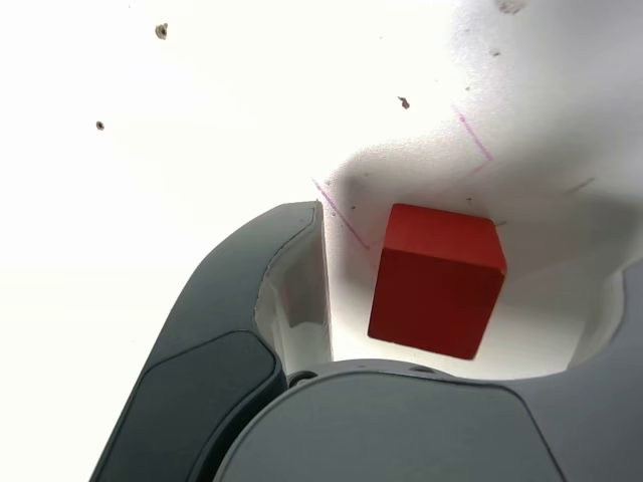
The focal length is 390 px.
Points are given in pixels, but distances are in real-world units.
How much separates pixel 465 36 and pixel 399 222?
6.7 cm

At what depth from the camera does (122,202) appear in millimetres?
203

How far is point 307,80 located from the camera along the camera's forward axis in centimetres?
15.1

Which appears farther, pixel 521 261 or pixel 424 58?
pixel 521 261

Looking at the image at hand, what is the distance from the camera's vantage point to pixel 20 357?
0.991 feet

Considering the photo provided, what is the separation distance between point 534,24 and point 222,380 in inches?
5.47

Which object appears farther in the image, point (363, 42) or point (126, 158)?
point (126, 158)

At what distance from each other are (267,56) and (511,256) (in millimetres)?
126

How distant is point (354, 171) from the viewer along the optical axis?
0.533ft

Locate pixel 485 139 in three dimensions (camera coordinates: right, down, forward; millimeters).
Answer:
(61, -38, 143)

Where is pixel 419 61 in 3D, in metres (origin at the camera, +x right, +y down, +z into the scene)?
(0.036, -0.064, 0.138)

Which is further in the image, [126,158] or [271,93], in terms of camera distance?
[126,158]

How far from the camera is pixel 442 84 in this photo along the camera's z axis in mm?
139

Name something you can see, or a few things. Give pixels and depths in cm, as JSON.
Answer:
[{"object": "red cube", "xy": [437, 282], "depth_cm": 13.1}]

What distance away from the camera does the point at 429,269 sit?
0.425ft

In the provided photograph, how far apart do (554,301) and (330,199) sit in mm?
105

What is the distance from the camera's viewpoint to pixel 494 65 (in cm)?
13.2

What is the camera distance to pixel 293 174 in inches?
6.70
